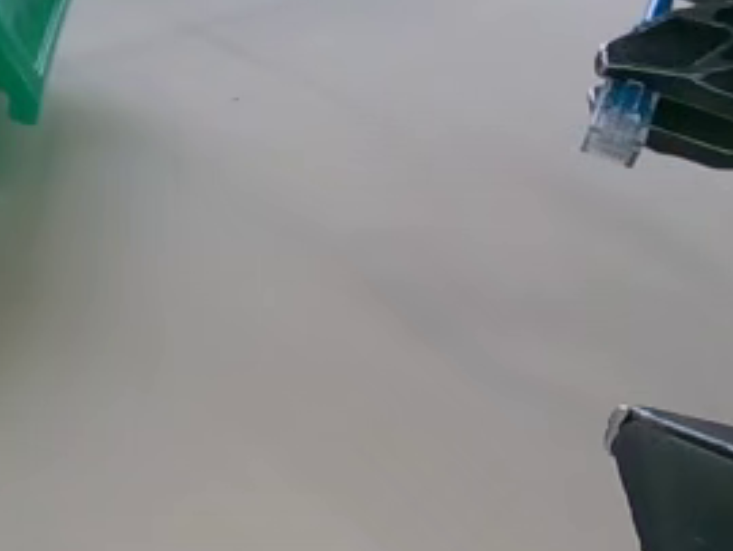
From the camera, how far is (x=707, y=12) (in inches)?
10.44

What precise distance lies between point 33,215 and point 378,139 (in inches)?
6.03

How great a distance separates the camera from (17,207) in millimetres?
277

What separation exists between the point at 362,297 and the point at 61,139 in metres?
0.103

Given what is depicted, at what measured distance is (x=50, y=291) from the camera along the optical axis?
0.251 meters

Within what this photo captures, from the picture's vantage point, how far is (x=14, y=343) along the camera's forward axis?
0.752 feet

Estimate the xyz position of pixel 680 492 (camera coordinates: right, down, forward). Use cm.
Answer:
(2.8, 2.0, 10.1)

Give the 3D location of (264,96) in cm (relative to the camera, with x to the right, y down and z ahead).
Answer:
(-3.8, -6.5, 39.6)

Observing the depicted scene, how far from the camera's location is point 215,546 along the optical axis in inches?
7.85

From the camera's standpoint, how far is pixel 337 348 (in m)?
0.275

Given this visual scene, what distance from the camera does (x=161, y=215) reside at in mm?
300

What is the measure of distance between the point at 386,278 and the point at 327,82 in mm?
134

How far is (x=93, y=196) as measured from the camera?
0.296 meters

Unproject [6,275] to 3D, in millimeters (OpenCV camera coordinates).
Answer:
(-86, -1, 250)

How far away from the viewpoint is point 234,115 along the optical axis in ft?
1.230
